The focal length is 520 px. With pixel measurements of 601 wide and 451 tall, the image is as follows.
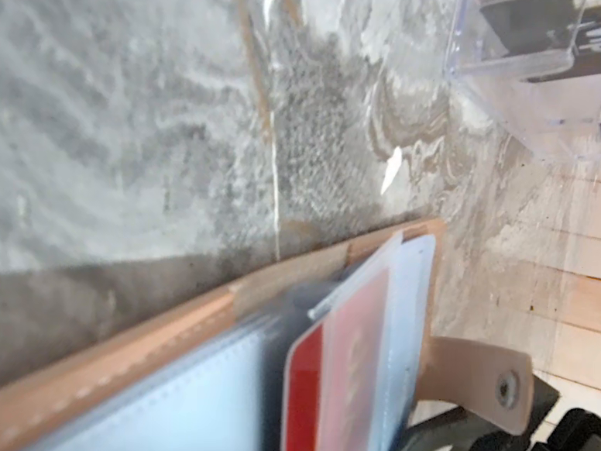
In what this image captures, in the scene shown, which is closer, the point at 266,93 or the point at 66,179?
the point at 66,179

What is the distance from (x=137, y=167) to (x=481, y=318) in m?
0.219

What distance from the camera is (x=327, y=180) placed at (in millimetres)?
109

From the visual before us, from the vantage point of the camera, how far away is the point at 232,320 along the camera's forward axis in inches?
3.44

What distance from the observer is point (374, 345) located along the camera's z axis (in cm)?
13.2

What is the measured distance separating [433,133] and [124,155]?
0.355ft

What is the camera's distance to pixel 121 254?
68 millimetres

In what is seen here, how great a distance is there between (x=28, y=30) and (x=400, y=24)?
8.9 centimetres

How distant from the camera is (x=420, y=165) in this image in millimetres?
150

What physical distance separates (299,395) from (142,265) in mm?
45

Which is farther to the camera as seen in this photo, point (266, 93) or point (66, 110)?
point (266, 93)

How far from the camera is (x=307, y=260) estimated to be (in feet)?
0.349

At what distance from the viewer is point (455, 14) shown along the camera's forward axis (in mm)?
149

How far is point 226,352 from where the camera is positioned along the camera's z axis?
83 mm

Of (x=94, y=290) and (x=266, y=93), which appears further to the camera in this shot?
(x=266, y=93)

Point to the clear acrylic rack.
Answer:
[558, 114]

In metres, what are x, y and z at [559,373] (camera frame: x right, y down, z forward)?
(0.357, 0.194, 0.720)

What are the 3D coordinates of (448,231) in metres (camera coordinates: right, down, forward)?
(0.051, 0.003, 0.183)
